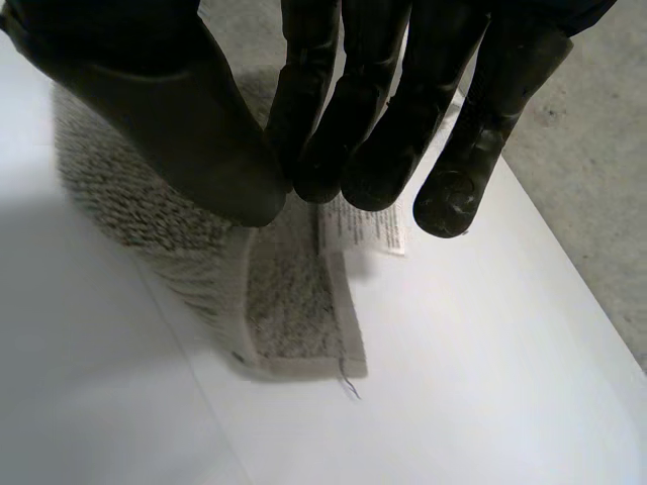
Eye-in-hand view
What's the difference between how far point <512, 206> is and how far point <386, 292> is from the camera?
About 24.7cm.
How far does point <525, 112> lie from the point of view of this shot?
About 53.0cm.
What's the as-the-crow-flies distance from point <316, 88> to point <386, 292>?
About 11.3cm.
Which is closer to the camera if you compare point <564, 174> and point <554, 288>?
Point <554, 288>.
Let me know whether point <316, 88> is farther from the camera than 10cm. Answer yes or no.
Yes.
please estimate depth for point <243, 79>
About 20.4cm.
